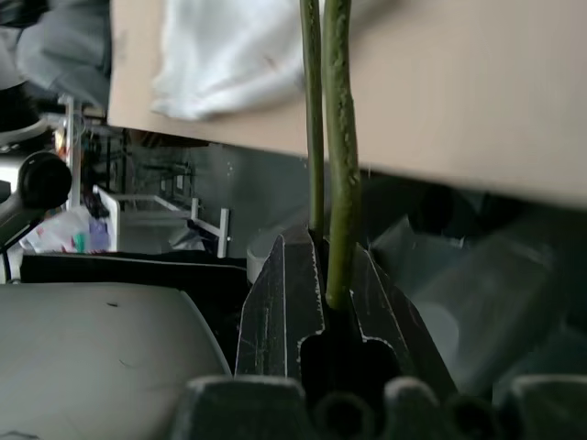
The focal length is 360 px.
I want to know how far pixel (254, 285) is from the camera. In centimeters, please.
~6.8 centimeters.
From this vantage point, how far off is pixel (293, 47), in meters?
~0.203 meters.
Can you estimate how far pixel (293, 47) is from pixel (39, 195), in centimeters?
~35.7 centimeters.
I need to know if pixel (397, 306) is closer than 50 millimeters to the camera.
No.
